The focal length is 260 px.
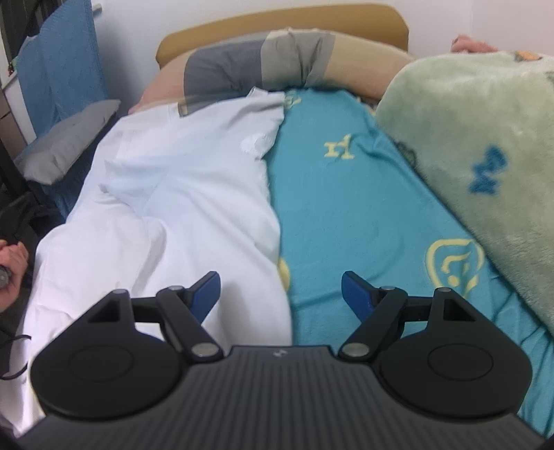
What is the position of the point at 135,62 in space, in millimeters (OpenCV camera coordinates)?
(-584, -614, 781)

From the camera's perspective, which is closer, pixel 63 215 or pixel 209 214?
pixel 209 214

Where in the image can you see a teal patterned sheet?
(346, 207)

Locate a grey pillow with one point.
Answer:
(65, 145)

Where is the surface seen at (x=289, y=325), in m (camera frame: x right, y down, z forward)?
(0.005, 0.071, 0.157)

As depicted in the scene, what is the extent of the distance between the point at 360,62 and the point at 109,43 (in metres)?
0.993

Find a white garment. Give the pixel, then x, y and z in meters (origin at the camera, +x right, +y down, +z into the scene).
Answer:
(180, 193), at (-0.106, -0.023, 0.258)

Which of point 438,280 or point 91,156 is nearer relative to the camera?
point 438,280

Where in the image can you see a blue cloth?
(58, 65)

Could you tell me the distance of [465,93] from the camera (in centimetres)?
18.5

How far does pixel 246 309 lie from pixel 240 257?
0.043m

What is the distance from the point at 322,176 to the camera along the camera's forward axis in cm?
28.7

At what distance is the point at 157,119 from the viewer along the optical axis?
0.420m

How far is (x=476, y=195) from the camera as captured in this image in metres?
0.195

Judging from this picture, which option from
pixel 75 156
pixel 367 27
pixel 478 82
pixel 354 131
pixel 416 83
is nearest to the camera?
pixel 478 82

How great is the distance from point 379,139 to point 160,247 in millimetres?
280

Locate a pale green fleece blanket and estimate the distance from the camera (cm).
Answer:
(477, 145), 18.5 cm

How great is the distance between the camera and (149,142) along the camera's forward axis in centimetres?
36.8

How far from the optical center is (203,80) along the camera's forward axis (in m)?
0.445

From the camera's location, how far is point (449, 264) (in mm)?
197

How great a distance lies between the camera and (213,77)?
0.446 meters

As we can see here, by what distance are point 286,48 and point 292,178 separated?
33.2 centimetres

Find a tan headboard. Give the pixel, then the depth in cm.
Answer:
[277,24], 62.2 cm
